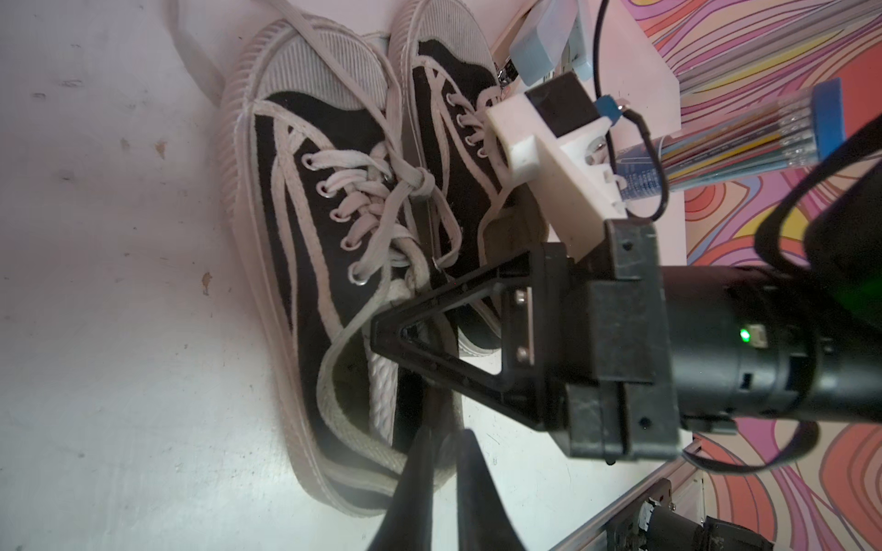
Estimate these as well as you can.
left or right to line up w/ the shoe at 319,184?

Left

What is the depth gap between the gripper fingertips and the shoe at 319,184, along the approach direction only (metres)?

0.083 metres

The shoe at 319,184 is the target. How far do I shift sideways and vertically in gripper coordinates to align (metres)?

Left by 0.056 metres and up by 0.057 metres

